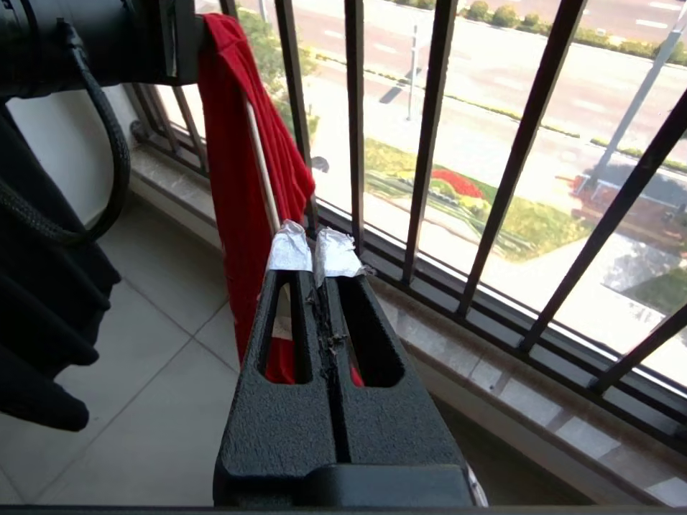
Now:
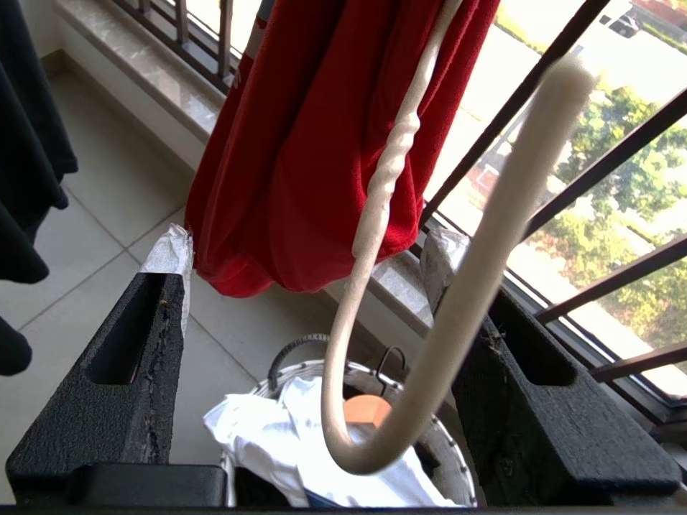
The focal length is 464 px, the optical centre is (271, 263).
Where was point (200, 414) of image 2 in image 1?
hidden
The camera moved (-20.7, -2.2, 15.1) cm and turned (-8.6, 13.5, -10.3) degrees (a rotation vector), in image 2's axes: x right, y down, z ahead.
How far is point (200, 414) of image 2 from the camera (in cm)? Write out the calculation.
In image 1: hidden, so can't triangulate
Depth by eye ≈ 102.2 cm
